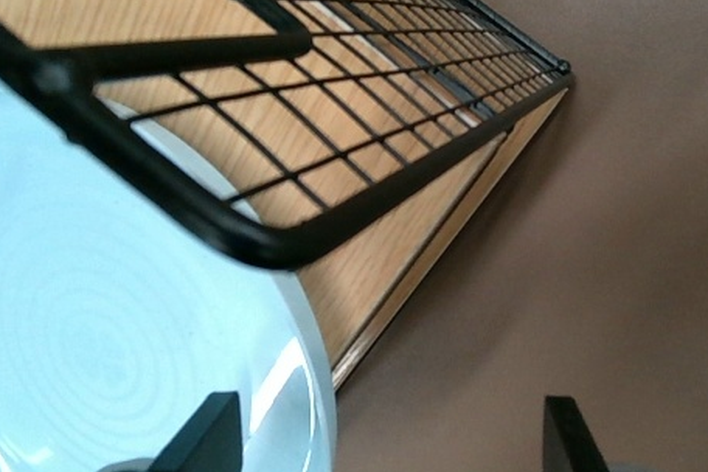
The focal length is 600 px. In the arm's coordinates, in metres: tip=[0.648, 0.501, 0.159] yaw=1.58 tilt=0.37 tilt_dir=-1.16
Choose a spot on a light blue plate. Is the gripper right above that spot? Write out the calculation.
Light blue plate: pixel (89, 320)
Going straight down, the gripper lands at: (521, 234)
Gap right in the picture: about -0.107 m
Gap up in the picture: about 0.013 m, ignoring height (the point only appears below the landing spot because of the viewpoint)
Picture right, in the arm's axes = (cos(yaw), sin(yaw)) = (cos(1.58), sin(1.58)) = (-0.009, 1.000)
Picture up, in the arm's axes = (-sin(yaw), cos(yaw)) = (-1.000, -0.009)
Move = gap right * picture right + gap up * picture up = -0.107 * (-0.009, 1.000) + 0.013 * (-1.000, -0.009) = (-0.012, -0.107) m
New position = tip + move = (0.648, 0.501) + (-0.012, -0.107) = (0.636, 0.394) m
Length of the move = sqrt((-0.012)^2 + (-0.107)^2) = 0.108 m
Lined up (within 0.02 m)? 0.108 >= 0.02, so no
